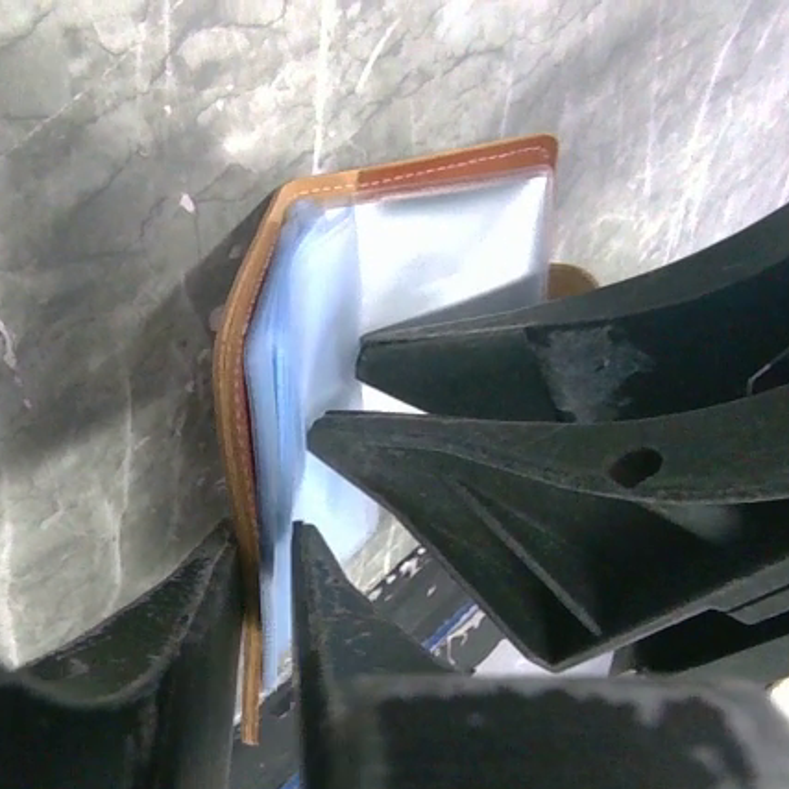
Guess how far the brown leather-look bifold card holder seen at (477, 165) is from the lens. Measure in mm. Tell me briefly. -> Approximately 209 millimeters.
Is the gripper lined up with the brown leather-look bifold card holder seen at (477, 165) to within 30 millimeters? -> Nope
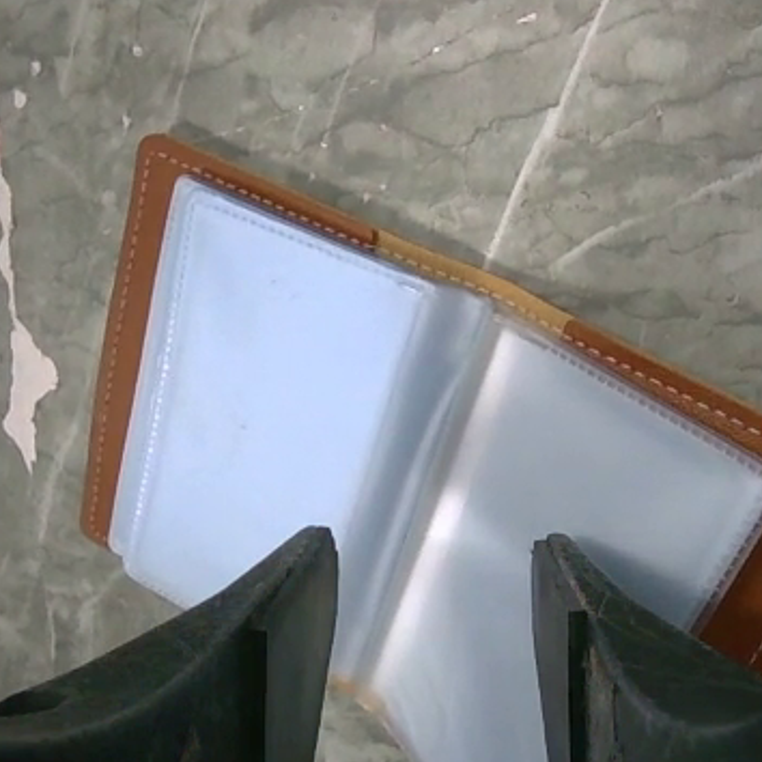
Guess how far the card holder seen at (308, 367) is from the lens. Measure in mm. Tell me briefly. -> Approximately 169 millimeters.
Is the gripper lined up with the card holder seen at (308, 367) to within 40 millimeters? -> Yep
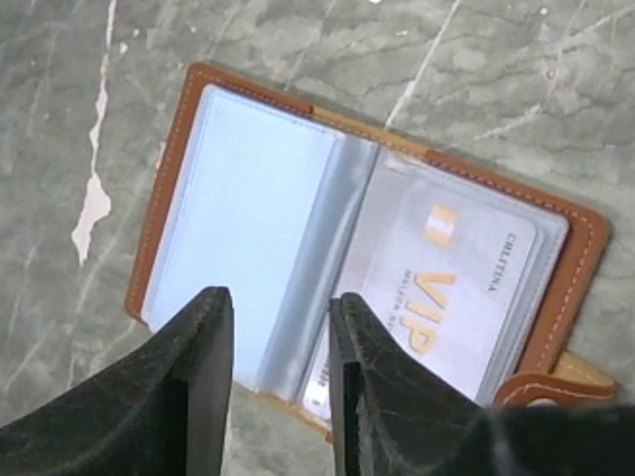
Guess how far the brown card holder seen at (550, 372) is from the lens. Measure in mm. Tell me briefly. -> Approximately 219 millimeters.
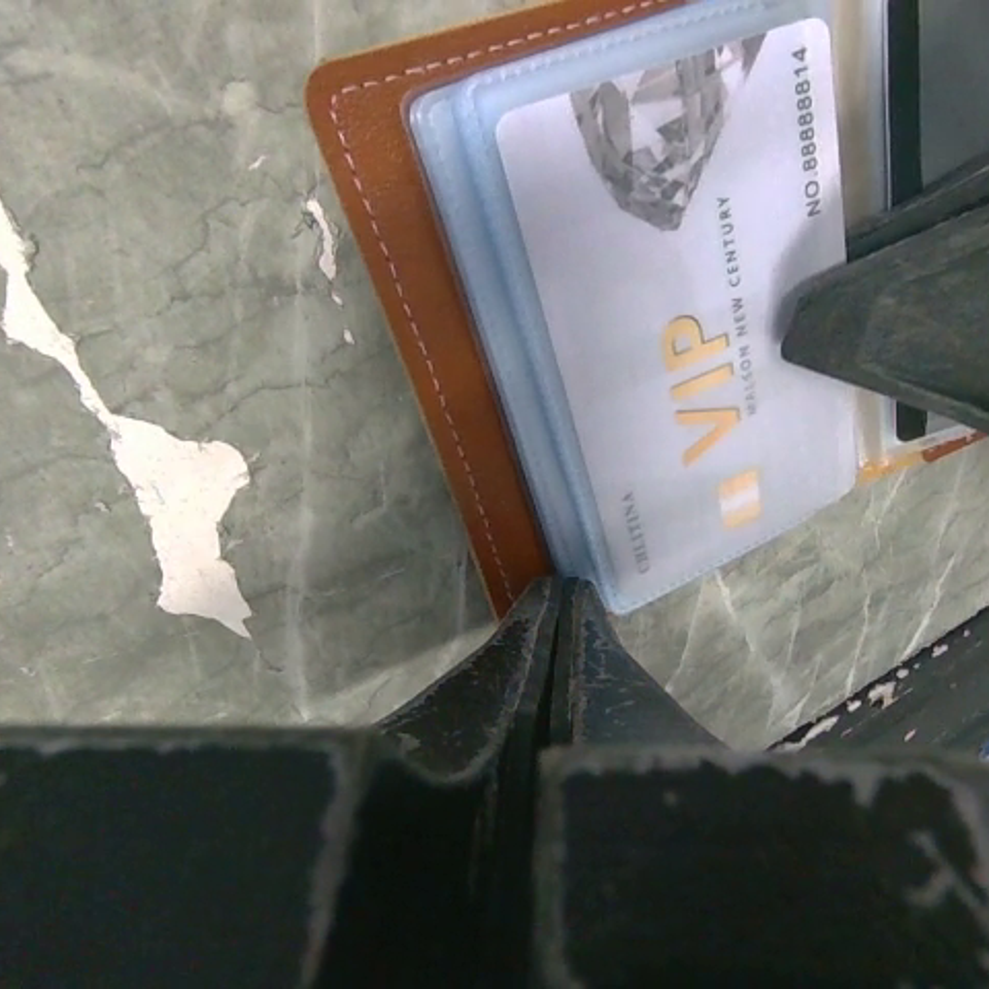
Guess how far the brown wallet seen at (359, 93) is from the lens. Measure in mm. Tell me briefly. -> Approximately 103 millimeters.
